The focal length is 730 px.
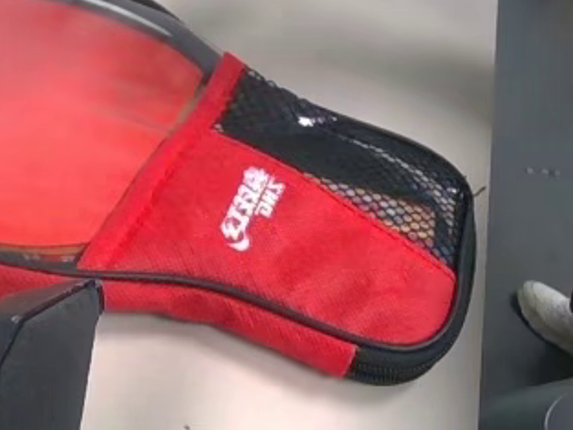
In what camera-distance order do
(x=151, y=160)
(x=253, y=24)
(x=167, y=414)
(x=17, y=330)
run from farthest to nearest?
(x=253, y=24) > (x=151, y=160) > (x=167, y=414) > (x=17, y=330)

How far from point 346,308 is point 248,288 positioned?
0.110 feet

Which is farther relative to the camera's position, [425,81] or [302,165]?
[425,81]

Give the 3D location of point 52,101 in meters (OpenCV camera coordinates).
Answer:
(-0.090, -0.043, 0.278)

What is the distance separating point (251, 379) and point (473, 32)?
0.300 m

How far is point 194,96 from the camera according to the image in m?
0.298

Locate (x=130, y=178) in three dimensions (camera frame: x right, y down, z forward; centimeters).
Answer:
(-5.6, -1.3, 25.8)

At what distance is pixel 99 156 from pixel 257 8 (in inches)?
6.42

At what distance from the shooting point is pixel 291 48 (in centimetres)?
36.9

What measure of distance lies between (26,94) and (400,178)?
15.0 cm

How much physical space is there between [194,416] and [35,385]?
144 mm

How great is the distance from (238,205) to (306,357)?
6.1 cm

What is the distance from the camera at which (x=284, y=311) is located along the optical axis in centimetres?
22.8

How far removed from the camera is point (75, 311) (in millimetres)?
93

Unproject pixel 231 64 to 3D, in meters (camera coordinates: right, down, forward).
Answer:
(-0.023, -0.063, 0.307)

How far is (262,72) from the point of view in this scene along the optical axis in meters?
0.349

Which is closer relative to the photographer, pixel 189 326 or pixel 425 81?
pixel 189 326

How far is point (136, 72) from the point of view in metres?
0.302

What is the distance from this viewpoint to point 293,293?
0.237 metres

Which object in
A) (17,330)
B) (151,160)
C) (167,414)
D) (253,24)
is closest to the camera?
(17,330)

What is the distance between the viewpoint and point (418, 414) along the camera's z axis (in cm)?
23.8

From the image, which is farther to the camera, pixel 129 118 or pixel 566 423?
pixel 566 423

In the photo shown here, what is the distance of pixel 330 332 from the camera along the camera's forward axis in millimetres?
229
